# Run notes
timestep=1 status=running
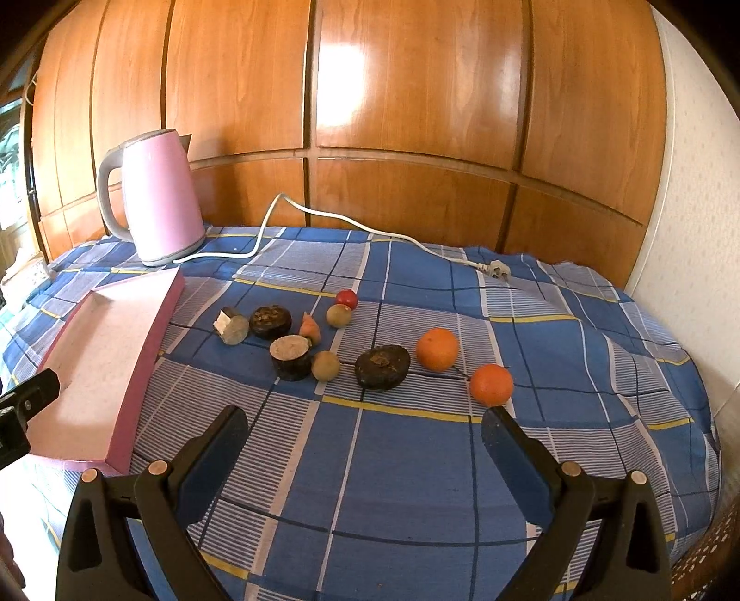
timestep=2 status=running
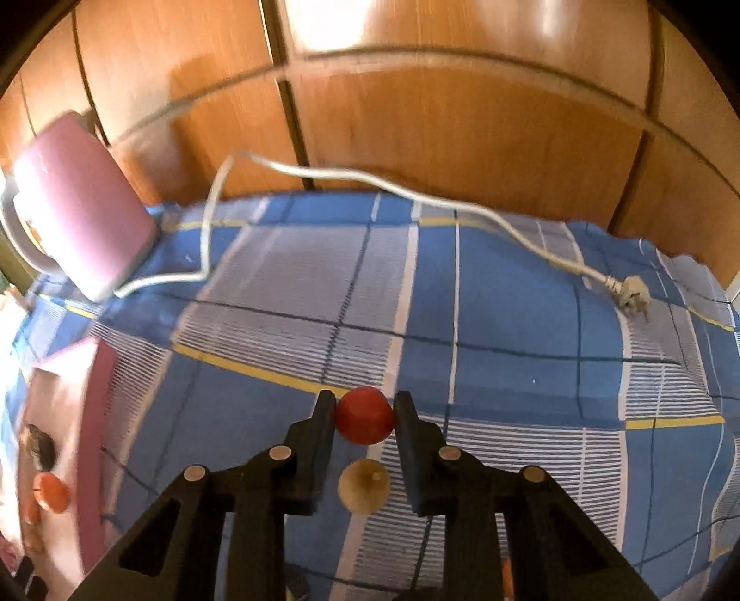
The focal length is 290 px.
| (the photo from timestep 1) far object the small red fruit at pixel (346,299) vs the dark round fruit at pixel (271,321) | the small red fruit |
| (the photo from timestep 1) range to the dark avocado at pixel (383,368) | 9.0 inches |
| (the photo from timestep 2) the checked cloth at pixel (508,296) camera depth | 7.2 inches |
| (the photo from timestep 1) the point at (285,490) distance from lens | 6.3 inches |
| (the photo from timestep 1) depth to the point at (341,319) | 11.7 inches |
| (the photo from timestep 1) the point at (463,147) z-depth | 16.1 inches |
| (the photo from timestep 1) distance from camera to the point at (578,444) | 7.4 inches |
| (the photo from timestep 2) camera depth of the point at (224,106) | 9.1 inches |
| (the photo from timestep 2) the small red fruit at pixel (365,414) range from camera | 4.2 inches |
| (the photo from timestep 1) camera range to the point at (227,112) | 16.1 inches |
